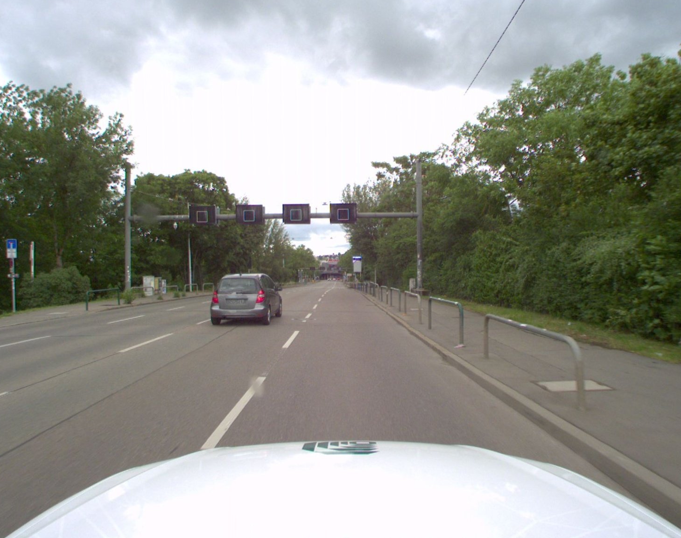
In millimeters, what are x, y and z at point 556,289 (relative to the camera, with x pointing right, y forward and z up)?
(6239, 13228, -594)

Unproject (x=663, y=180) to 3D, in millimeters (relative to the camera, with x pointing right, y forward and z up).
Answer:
(5953, 8472, 1614)

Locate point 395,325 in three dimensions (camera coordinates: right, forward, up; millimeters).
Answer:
(1660, 13857, -1714)

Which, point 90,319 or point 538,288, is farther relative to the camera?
point 90,319

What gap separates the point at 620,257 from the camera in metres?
9.58

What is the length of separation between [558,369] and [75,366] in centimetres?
768

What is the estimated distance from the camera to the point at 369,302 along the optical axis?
84.5 feet

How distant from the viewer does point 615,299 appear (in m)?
10.5

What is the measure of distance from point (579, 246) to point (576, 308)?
7.50 ft

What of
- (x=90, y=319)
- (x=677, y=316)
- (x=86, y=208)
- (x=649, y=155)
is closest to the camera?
(x=677, y=316)

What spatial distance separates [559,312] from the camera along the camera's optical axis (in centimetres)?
1358

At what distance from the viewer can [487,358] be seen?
7.64m

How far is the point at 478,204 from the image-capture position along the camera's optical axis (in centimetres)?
2401

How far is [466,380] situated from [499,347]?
2.55 meters

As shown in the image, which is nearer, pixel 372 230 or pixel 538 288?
pixel 538 288

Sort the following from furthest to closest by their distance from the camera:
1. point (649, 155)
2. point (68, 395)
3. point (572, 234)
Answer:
point (572, 234) → point (649, 155) → point (68, 395)

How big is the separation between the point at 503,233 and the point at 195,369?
1474 centimetres

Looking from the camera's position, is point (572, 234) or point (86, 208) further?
point (86, 208)

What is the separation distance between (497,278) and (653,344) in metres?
10.3

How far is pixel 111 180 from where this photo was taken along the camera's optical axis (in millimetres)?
31490

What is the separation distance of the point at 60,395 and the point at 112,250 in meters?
40.4

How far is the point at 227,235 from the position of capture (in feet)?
148

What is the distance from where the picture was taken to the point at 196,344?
9999 mm
